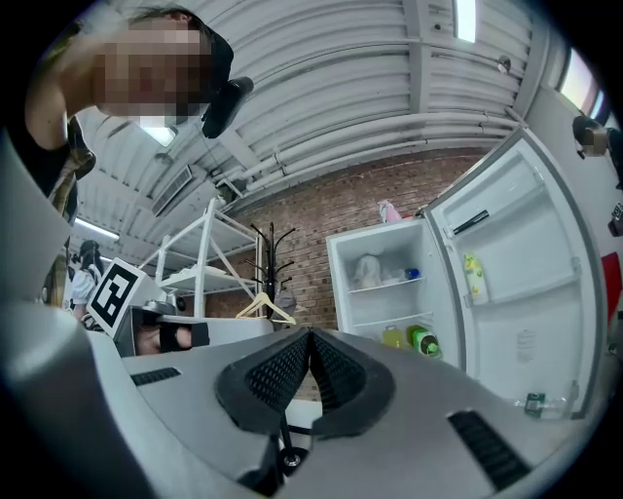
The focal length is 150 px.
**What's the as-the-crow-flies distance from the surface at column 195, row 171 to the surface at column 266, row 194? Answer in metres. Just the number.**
0.92

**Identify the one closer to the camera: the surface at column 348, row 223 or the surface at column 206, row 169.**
surface at column 348, row 223

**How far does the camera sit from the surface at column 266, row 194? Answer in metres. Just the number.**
1.75

